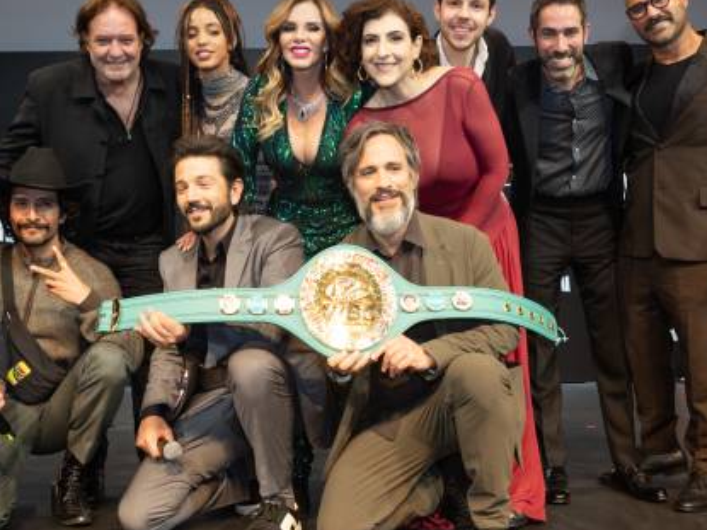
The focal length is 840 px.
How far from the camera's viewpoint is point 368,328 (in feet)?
7.17

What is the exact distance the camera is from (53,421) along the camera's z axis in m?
2.69

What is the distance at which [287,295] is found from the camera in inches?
88.1

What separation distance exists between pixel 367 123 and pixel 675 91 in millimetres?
1031

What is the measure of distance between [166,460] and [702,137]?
6.24ft

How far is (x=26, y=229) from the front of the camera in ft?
8.93

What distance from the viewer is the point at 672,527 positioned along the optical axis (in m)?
2.43

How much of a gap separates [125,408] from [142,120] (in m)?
3.62

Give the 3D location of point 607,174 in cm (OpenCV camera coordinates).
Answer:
(86, -31, 285)

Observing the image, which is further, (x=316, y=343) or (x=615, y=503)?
(x=615, y=503)

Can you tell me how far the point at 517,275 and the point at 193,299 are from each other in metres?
1.02

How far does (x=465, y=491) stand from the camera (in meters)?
2.44

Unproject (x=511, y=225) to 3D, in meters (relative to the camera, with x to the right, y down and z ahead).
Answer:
(0.49, -0.12, 2.62)

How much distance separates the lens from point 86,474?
264cm

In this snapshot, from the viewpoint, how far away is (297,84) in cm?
272

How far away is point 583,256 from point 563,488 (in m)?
0.77

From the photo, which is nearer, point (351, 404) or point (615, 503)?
point (351, 404)

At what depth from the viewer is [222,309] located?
7.39 ft

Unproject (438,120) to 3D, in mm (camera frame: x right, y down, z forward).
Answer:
(256, -437, 2525)

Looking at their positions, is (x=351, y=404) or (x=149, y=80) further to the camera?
(x=149, y=80)

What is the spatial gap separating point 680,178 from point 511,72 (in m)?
0.69
